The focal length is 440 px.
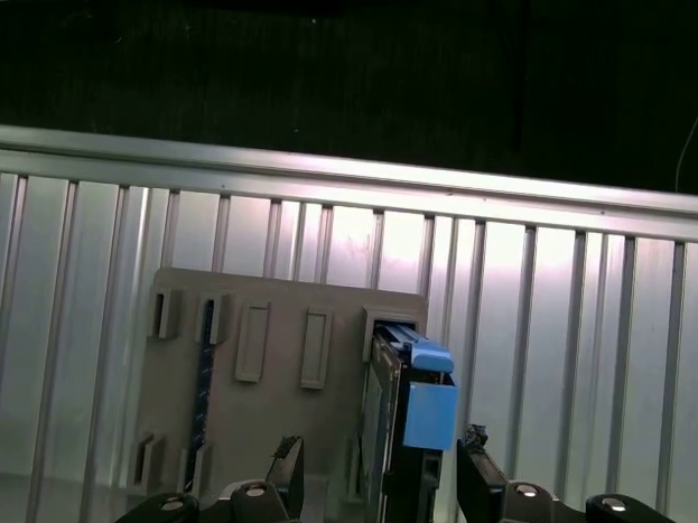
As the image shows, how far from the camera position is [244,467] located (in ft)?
1.07

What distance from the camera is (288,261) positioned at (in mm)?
340

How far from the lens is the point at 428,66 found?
115.7 cm

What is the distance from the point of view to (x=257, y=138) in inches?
44.93

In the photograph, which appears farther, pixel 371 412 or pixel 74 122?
pixel 74 122

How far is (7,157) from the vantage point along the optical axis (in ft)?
1.12

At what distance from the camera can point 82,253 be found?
338 millimetres

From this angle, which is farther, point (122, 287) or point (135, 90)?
point (135, 90)

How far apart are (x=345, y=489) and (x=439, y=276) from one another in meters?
0.17

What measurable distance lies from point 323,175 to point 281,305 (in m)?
0.10

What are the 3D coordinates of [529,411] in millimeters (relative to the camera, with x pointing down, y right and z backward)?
(115, 138, -336)

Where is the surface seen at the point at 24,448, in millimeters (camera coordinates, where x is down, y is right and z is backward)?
(141, -245, -332)

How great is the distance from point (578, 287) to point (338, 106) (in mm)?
933

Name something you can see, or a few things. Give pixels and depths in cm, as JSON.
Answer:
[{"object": "disk", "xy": [411, 422], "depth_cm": 17.9}]

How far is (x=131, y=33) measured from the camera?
45.51 inches

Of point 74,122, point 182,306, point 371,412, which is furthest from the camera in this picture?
point 74,122

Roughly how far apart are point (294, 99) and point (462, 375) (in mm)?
987

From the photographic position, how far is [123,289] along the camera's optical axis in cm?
33.7
